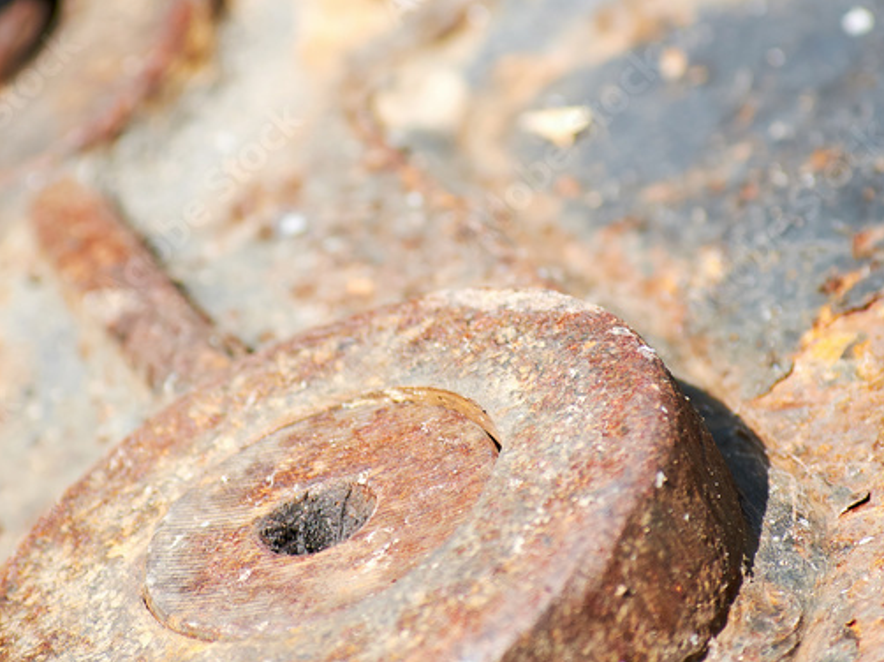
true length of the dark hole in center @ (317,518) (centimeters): 1
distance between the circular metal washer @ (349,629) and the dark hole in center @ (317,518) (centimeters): 2
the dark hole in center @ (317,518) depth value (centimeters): 22
